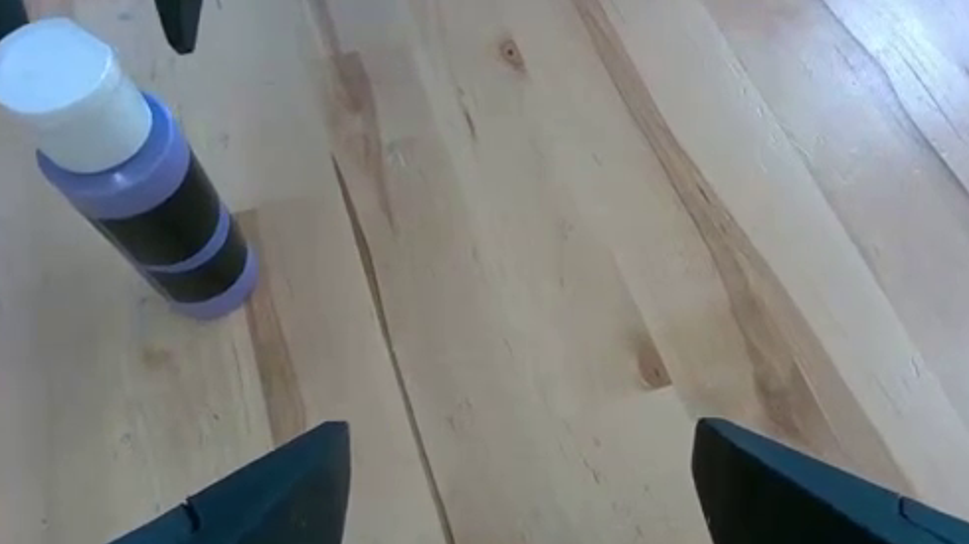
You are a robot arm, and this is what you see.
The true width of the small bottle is 3 cm.
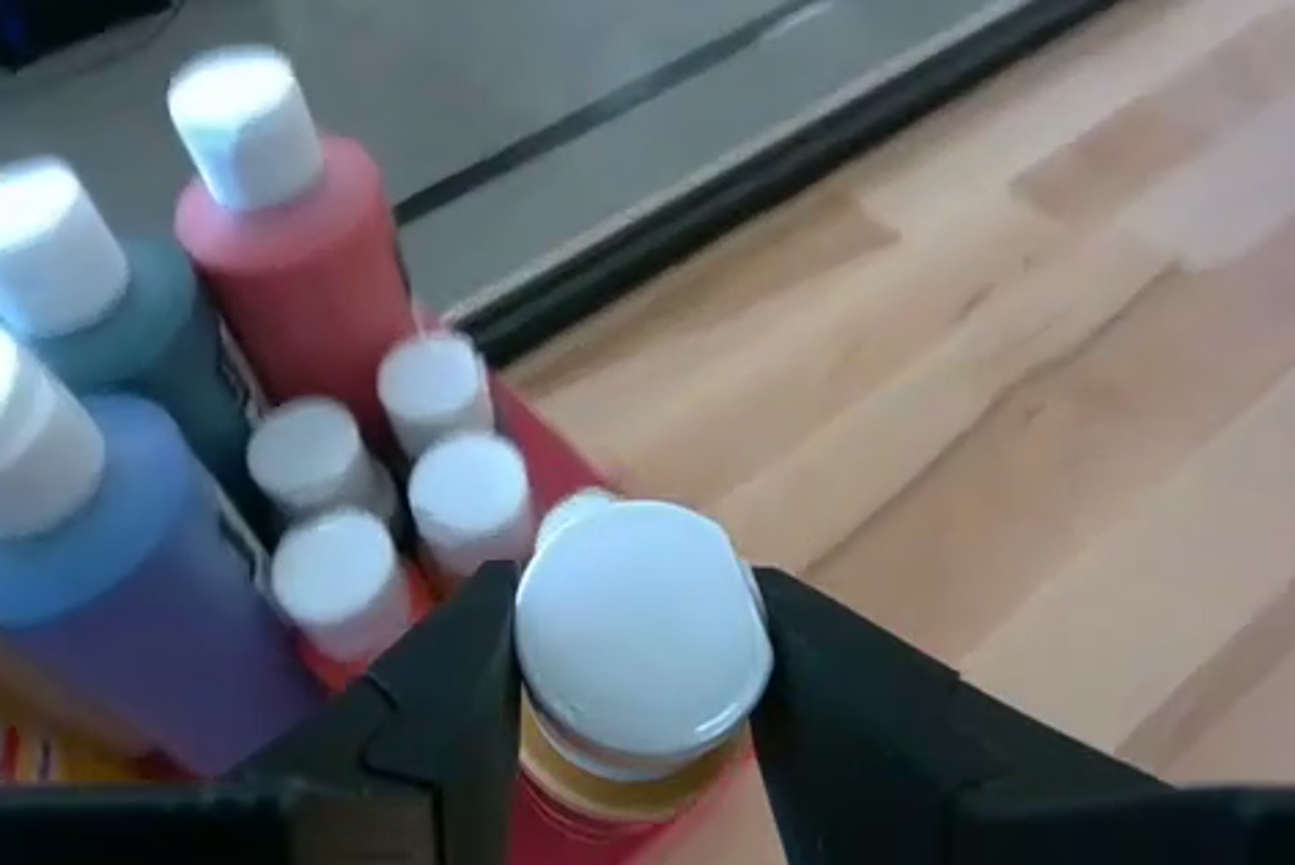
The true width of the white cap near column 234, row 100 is 3 cm.
